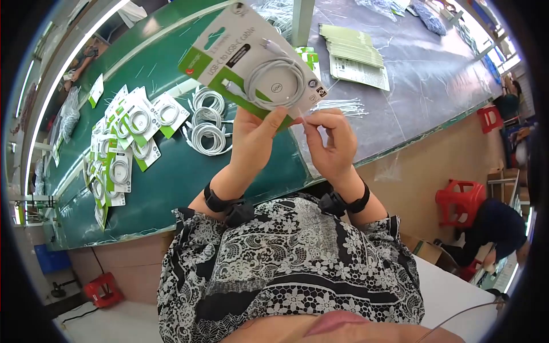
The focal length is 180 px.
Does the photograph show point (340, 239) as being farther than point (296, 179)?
No

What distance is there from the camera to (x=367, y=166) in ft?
3.68

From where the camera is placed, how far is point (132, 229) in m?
0.47

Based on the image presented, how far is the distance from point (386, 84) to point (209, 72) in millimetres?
526

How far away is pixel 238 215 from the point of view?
0.938ft

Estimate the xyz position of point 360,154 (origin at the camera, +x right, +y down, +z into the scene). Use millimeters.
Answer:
(238, -35, 437)

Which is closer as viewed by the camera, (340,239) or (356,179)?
(340,239)

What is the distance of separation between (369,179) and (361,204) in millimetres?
1020

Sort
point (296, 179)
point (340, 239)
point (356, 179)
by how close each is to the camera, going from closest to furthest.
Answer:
point (340, 239) < point (356, 179) < point (296, 179)

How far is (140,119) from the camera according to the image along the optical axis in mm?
429

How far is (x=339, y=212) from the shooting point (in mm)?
354

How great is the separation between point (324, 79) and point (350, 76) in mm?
81

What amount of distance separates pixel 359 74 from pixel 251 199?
483 mm

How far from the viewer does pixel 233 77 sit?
17.9 cm

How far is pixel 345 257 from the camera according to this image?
203 millimetres

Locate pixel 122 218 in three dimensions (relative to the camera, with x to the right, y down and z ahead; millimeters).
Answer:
(-584, 196, 468)

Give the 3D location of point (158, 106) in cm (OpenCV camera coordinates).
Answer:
(-39.5, -20.9, 48.3)

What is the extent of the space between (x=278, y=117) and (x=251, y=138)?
0.05 m

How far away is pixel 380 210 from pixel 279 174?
0.856ft

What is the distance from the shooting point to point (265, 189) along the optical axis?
44.9 centimetres

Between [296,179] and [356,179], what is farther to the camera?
[296,179]

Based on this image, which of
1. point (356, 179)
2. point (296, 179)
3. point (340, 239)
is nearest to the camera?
point (340, 239)

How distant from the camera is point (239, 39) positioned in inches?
5.73
